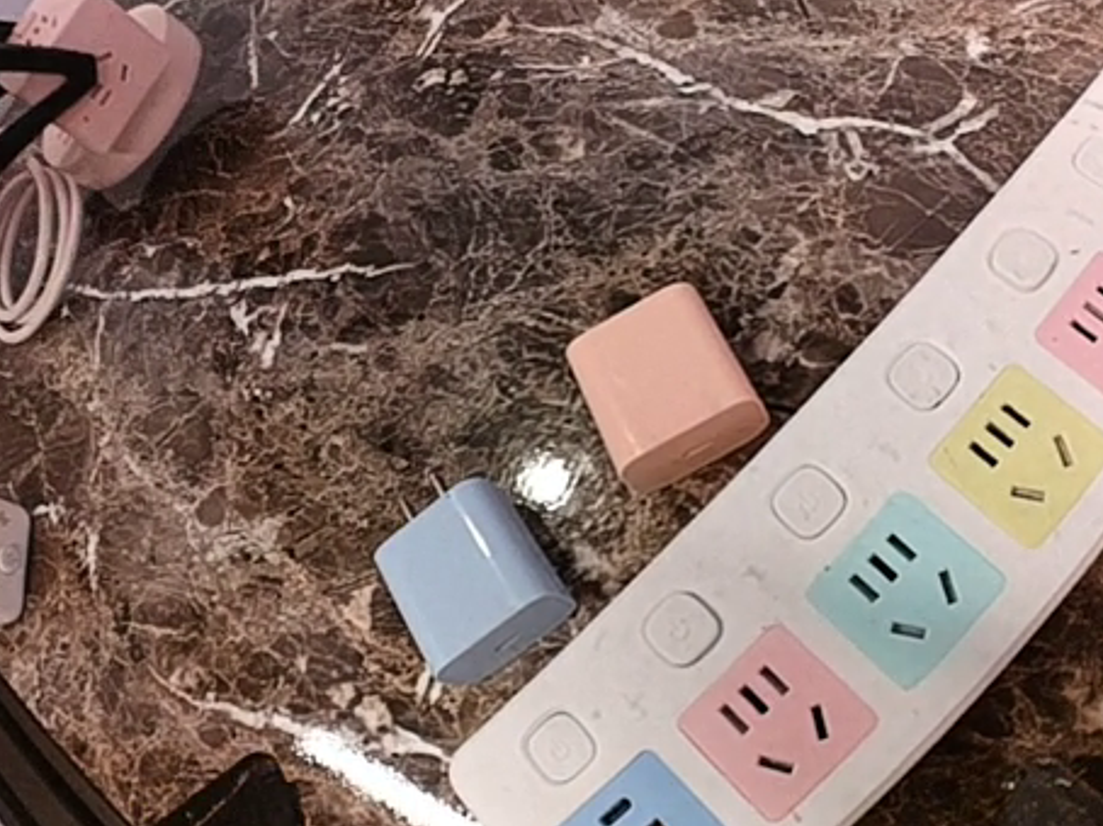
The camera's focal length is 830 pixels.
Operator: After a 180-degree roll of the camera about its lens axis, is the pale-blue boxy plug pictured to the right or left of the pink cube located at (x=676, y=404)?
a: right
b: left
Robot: a
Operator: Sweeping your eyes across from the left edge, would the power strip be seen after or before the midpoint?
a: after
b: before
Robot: a
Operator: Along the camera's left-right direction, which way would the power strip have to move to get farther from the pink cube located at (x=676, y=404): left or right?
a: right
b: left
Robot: a
